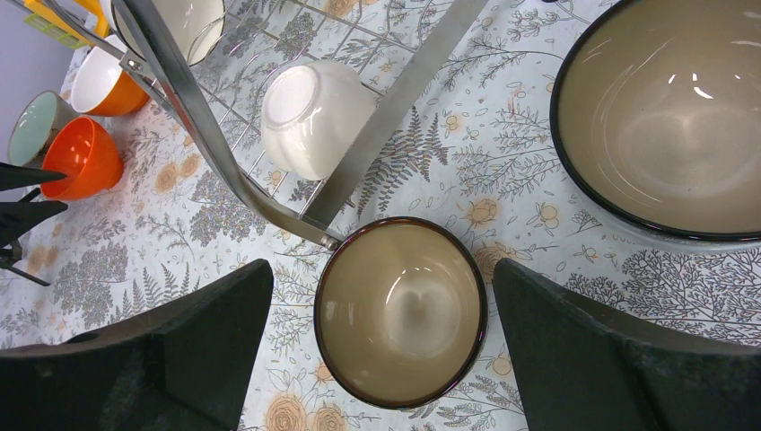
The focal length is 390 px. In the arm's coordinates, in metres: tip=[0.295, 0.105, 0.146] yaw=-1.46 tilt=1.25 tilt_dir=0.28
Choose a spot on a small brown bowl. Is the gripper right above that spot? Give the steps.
Small brown bowl: pixel (400, 303)
Spot straight below the gripper: (468, 302)
Offset right in the picture ≈ -0.053 m
Offset up in the picture ≈ 0.004 m
Picture right, in the arm's axes = (cos(yaw), sin(yaw)) = (cos(-1.46), sin(-1.46)) = (0.111, -0.994)
Picture up, in the arm's axes = (-sin(yaw), cos(yaw)) = (0.994, 0.111)
Move = offset right × picture right + offset up × picture up = -0.053 × (0.111, -0.994) + 0.004 × (0.994, 0.111) = (-0.002, 0.053) m
Target = tip + move = (0.295, 0.105) + (-0.002, 0.053) = (0.293, 0.158) m
Length of the move = √((-0.002)² + 0.053²) = 0.053 m
Lined up (within 0.02 m)? 0.053 ≥ 0.02, so no
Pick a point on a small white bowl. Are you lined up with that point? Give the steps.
Small white bowl: pixel (318, 107)
Spot straight below the gripper: (468, 302)
Offset right in the picture ≈ -0.078 m
Offset up in the picture ≈ 0.130 m
Picture right, in the arm's axes = (cos(yaw), sin(yaw)) = (cos(-1.46), sin(-1.46)) = (0.111, -0.994)
Picture up, in the arm's axes = (-sin(yaw), cos(yaw)) = (0.994, 0.111)
Move = offset right × picture right + offset up × picture up = -0.078 × (0.111, -0.994) + 0.130 × (0.994, 0.111) = (0.121, 0.092) m
Target = tip + move = (0.295, 0.105) + (0.121, 0.092) = (0.416, 0.197) m
Length of the move = √(0.121² + 0.092²) = 0.152 m
Lined up (within 0.02 m)? 0.152 ≥ 0.02, so no
